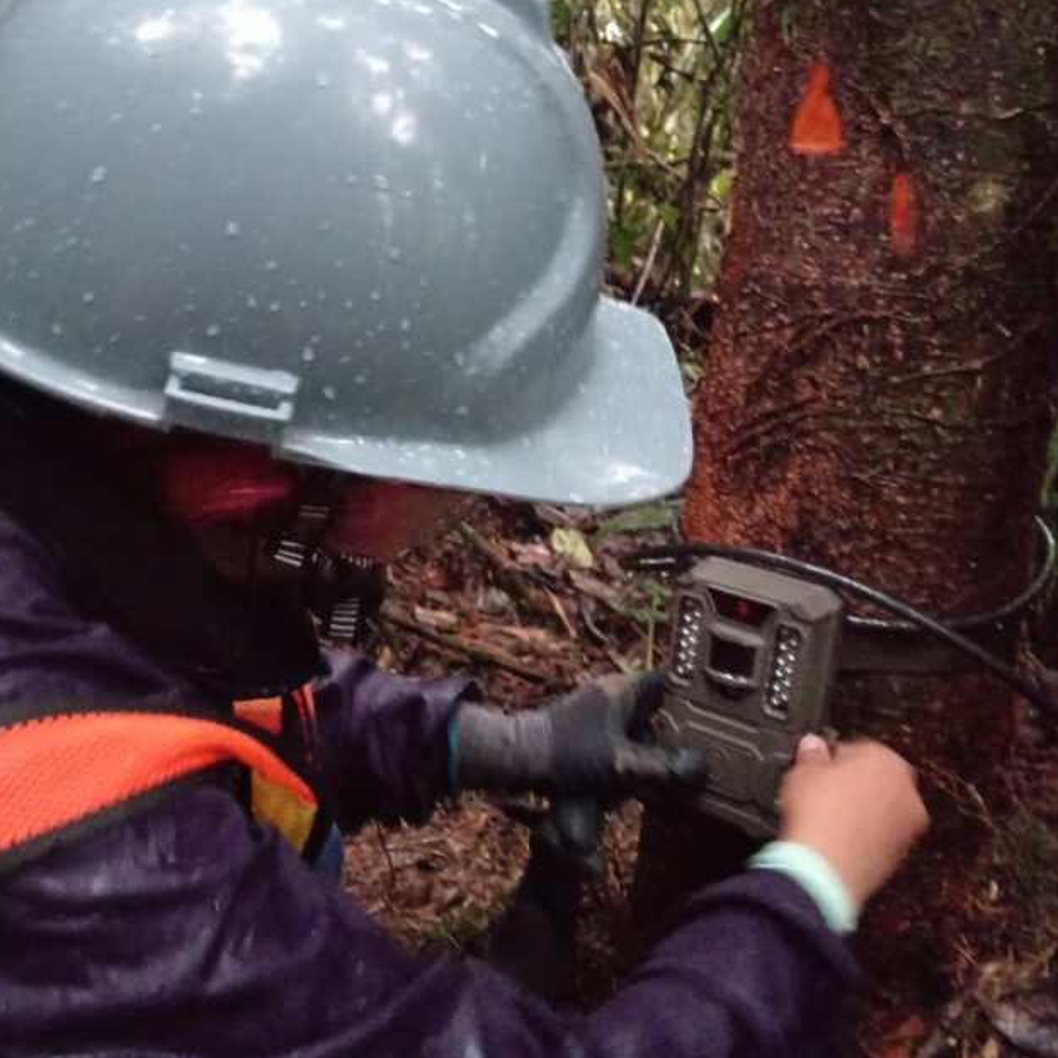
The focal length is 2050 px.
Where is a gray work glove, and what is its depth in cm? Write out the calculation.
Pixel: (577, 744)
Edge pixels: (460, 749), (698, 752)
Span in pixels = √((698 - 460)² + (752 - 749)²) = 238 px
True span ≈ 12.0 cm
Depth = focal length · true span / span in pixels = 2050 · 12.0 / 238 = 103.4 cm
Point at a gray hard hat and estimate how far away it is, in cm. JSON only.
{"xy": [296, 199], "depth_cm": 78.7}
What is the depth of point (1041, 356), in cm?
94.5
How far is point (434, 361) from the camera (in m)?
0.82
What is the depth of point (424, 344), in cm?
81.3
